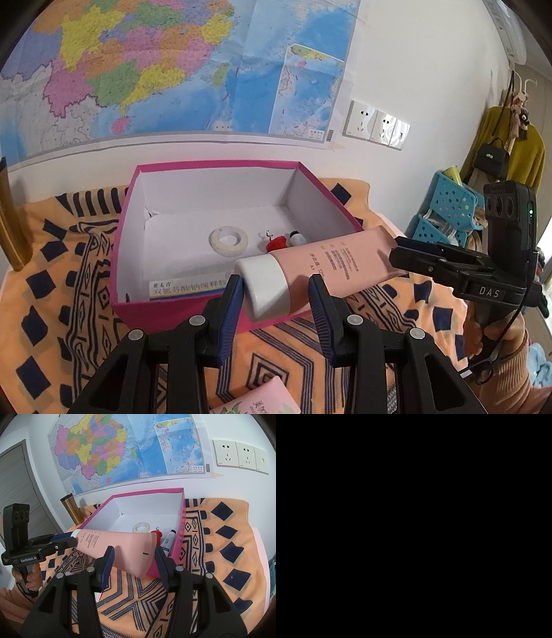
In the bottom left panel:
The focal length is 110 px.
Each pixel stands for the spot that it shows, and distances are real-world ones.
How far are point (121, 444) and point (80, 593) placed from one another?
43.4 cm

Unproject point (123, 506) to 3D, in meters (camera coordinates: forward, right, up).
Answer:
(0.453, -0.046, 0.069)

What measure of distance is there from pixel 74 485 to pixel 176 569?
29.62 inches

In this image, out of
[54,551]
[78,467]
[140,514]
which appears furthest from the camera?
[78,467]

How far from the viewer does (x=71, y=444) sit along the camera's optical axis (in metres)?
0.403

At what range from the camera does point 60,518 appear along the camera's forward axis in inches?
48.43

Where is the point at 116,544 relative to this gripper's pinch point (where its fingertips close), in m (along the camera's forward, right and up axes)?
(0.006, -0.024, 0.008)

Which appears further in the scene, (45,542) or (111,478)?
(111,478)

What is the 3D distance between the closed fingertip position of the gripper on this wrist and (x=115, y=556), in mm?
25

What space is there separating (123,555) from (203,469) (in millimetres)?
334

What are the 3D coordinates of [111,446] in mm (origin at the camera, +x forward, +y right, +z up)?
(341, -91, 303)

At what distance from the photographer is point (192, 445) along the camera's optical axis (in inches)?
8.66

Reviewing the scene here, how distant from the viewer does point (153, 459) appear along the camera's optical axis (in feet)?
1.020

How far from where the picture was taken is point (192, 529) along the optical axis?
29.3 centimetres

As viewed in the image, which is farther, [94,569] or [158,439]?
[158,439]

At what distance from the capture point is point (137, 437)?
0.279m

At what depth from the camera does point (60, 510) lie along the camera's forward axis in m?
1.056

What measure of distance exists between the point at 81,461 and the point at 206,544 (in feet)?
2.146

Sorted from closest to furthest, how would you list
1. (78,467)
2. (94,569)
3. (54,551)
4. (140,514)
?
1. (94,569)
2. (54,551)
3. (140,514)
4. (78,467)

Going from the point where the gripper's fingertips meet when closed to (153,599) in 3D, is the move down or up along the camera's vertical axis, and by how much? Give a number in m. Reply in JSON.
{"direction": "down", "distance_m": 0.124}

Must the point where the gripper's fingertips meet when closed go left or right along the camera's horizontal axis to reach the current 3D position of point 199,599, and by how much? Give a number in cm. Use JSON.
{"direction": "right", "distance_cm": 4.9}

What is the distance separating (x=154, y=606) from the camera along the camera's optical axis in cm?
16.1

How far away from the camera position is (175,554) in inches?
6.67

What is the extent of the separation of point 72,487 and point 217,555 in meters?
0.846

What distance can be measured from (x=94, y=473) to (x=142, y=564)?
0.504 meters

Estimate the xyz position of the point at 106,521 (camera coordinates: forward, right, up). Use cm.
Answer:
(41.7, -10.8, 0.1)

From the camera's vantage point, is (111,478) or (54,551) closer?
(54,551)
